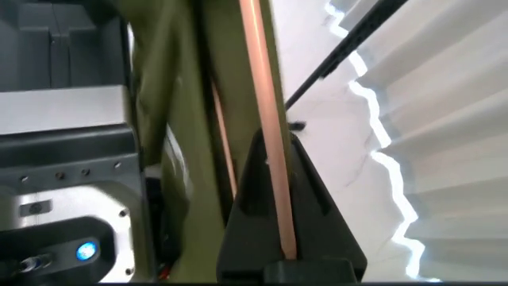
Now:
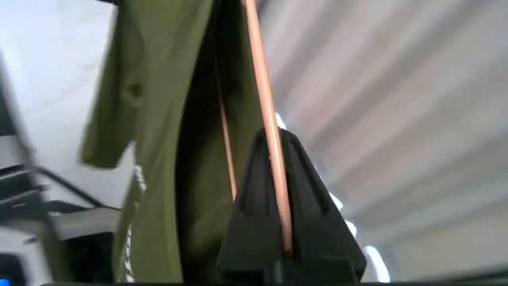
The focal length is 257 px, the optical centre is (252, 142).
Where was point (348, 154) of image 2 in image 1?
[450, 171]
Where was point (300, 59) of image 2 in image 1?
[431, 41]
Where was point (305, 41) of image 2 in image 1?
[449, 19]
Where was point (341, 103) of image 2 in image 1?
[468, 110]
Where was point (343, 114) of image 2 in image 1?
[465, 124]
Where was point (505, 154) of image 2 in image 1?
out of view
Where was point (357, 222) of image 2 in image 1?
[430, 246]
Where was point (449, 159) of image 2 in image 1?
out of view
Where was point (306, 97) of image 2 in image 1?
[421, 89]
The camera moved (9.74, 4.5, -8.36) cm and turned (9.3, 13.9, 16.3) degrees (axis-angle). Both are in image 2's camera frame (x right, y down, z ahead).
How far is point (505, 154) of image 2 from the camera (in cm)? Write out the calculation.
Same point in image 1: out of view, so can't triangulate
Estimated depth ≈ 83.7 cm
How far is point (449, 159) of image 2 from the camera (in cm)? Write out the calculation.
Same point in image 1: out of view, so can't triangulate
Estimated depth ≈ 96.4 cm
